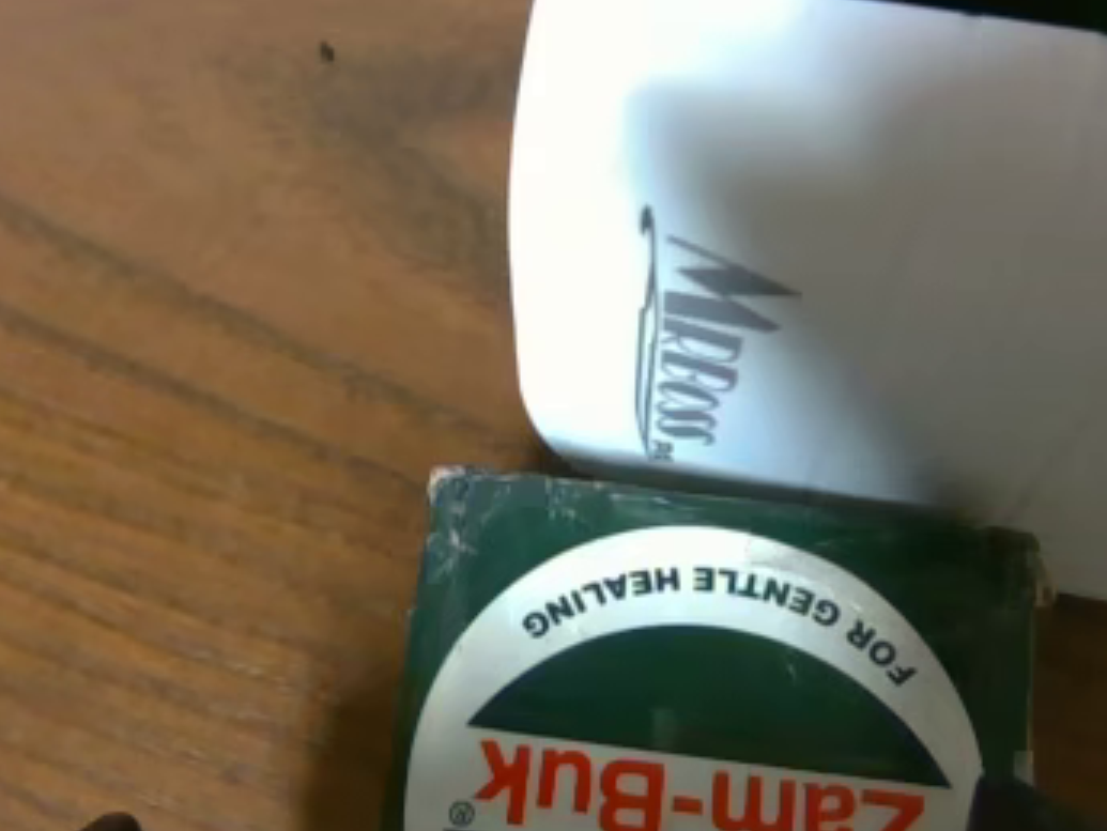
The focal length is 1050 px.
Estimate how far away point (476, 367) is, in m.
0.140
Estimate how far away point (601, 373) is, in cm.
10.7
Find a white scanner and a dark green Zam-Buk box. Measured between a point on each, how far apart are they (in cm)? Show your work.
White scanner: pixel (1047, 235), depth ≈ 8.1 cm
Dark green Zam-Buk box: pixel (720, 678), depth ≈ 9.9 cm
Offset in the image plane ≈ 4.4 cm
Depth offset = 9.9 - 8.1 = 1.8 cm
Distance = √(offset in the image plane² + depth offset²) = √(4.4² + 1.8²) = 4.8 cm
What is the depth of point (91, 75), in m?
0.161
